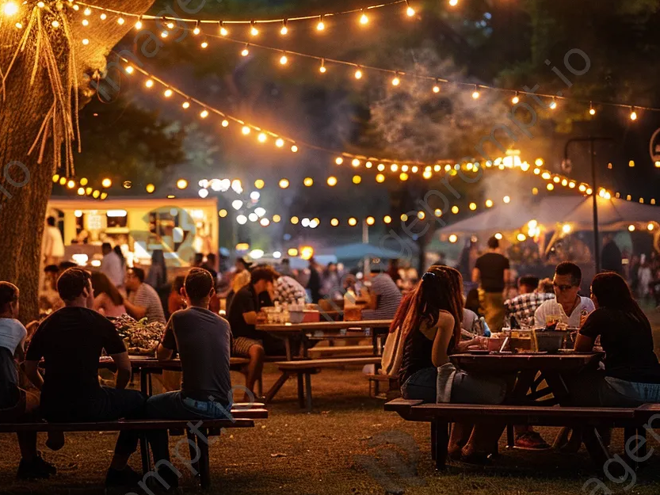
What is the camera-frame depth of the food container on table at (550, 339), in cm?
728.9
